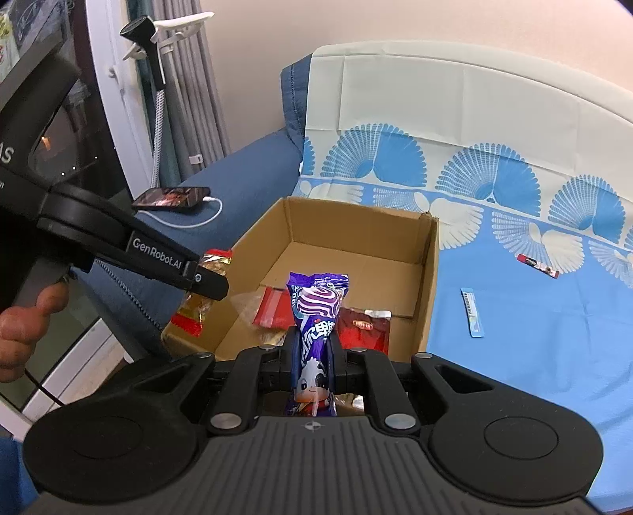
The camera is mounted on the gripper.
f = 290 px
(1) Give the depth of the white swirl located at <317, 309> relative to the camera. (Unit: mm) Digits only.
Solution: 141
(2) 900 mm — is the thin light blue stick packet located at <473, 313> closer than that to the camera? Reply YES or NO.
Solution: YES
(3) What is the depth value of pixel <508, 64> (mm)? Digits only.
Solution: 466
(4) what is distance of pixel <501, 165> to the camera
(Unit: mm) Digits only.
Solution: 569
(5) distance from camera to pixel <151, 221> (mm)? Digits only.
Solution: 460
